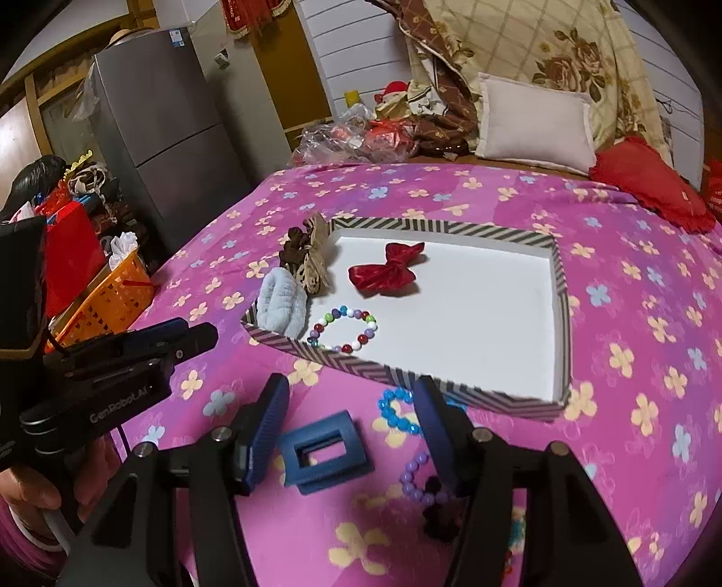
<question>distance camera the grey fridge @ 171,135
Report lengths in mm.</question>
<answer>Somewhere near 908 millimeters.</answer>
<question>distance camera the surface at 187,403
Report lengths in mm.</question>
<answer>Somewhere near 281 millimeters.</answer>
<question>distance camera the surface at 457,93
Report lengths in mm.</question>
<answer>Somewhere near 660 millimeters.</answer>
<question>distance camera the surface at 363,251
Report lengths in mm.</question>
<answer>Somewhere near 396 millimeters.</answer>
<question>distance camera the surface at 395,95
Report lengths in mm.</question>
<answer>Somewhere near 814 millimeters.</answer>
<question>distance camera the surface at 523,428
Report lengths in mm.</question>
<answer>Somewhere near 173 millimeters.</answer>
